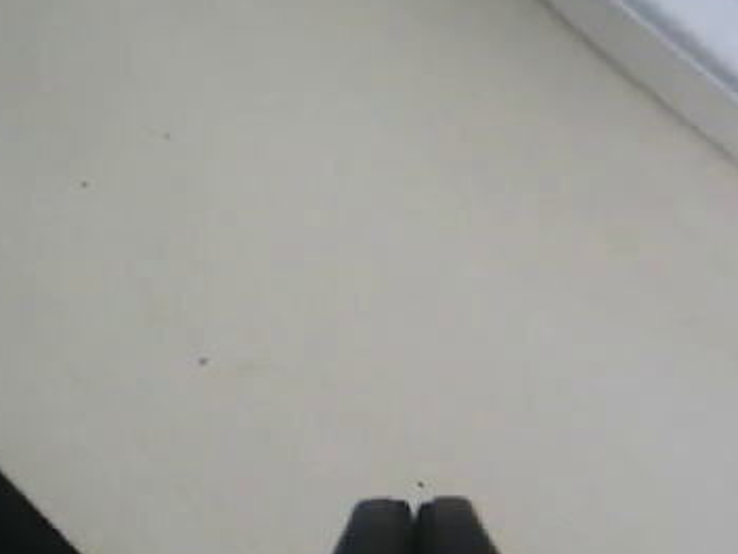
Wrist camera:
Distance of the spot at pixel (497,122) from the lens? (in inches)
about 12 inches

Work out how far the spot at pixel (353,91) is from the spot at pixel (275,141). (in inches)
about 1 inch

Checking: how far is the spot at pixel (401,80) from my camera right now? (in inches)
about 12 inches

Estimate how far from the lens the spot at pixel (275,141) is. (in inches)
about 12 inches

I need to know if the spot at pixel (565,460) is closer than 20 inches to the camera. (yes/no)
yes

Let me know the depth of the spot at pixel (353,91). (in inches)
about 12 inches

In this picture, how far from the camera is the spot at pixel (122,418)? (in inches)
about 12 inches

